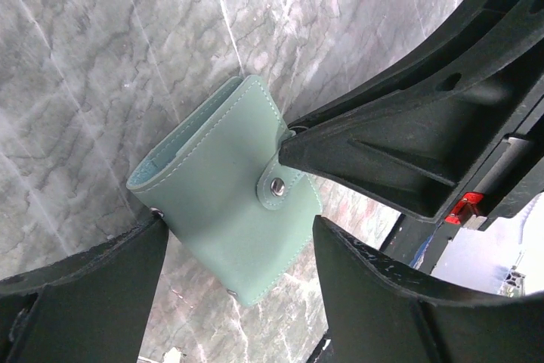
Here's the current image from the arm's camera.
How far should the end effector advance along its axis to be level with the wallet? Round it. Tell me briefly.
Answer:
Roughly 1 cm.
